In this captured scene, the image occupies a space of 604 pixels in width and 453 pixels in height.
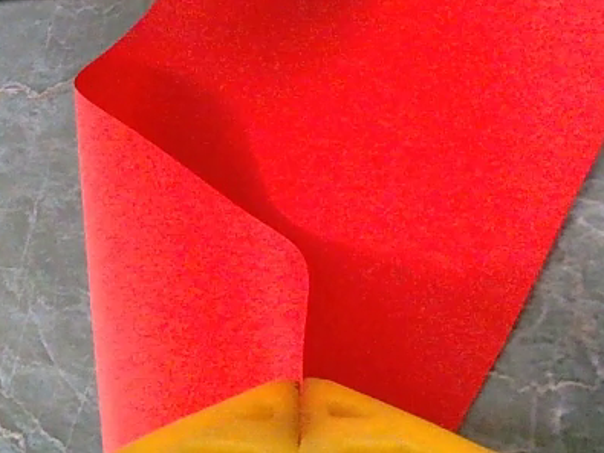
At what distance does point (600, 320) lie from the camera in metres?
0.08

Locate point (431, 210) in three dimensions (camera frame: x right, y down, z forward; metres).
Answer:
(0.020, -0.003, 0.093)

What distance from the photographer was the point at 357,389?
0.10 m

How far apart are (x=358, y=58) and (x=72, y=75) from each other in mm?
76

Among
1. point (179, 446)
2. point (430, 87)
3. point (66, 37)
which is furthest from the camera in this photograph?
point (66, 37)

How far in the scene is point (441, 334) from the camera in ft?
0.30

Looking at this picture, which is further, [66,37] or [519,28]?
[66,37]

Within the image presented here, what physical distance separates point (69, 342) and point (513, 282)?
0.09 m

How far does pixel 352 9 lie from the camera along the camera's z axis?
104 millimetres

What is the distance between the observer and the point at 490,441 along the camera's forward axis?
0.284 ft

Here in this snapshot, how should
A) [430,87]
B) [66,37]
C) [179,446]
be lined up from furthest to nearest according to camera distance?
[66,37], [430,87], [179,446]

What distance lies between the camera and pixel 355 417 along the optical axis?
8.0 cm

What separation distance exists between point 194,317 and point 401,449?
1.96 inches

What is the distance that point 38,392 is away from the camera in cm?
12.6

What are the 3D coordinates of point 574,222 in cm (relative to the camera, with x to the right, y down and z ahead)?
(4.0, -0.1, 8.6)

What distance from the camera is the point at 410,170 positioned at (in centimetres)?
9.5

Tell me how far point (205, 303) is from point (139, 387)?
0.02 meters

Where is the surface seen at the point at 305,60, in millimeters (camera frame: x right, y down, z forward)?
(1, -30, 107)

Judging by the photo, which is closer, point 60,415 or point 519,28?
point 519,28

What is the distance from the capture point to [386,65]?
0.10 meters

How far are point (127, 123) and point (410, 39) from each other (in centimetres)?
6.2

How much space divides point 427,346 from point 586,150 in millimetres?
37
